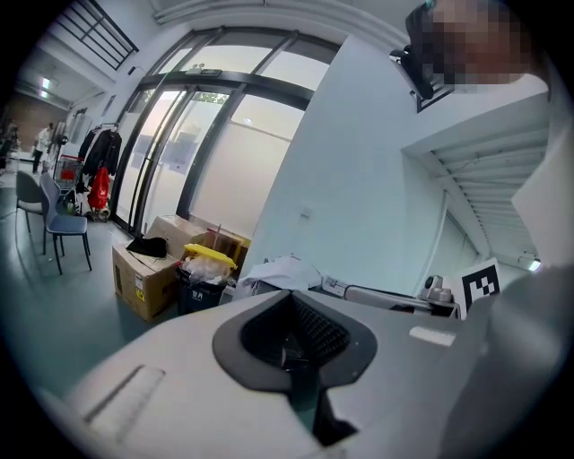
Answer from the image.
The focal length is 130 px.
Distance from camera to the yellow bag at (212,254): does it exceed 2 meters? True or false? false
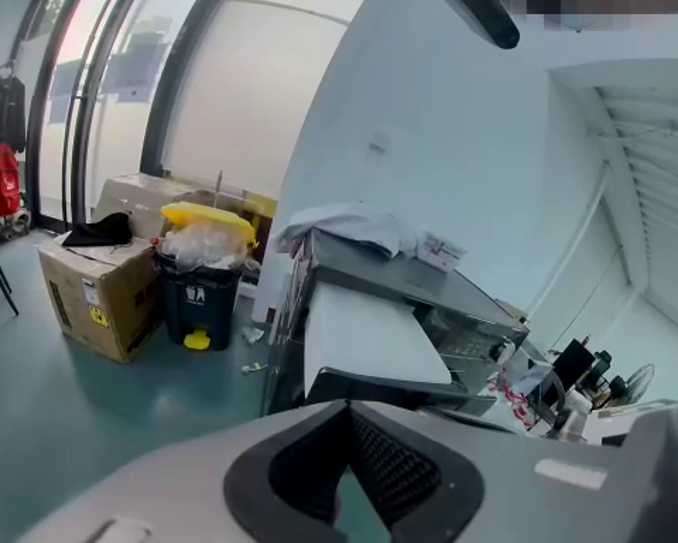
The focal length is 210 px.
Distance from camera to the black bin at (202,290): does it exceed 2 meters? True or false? false
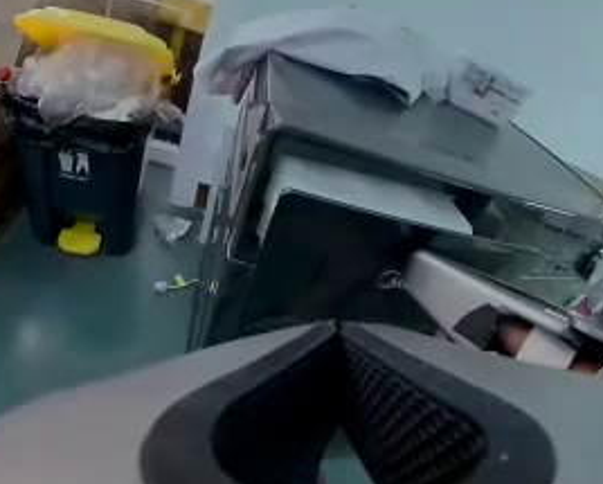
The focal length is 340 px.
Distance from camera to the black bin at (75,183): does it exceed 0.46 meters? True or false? true
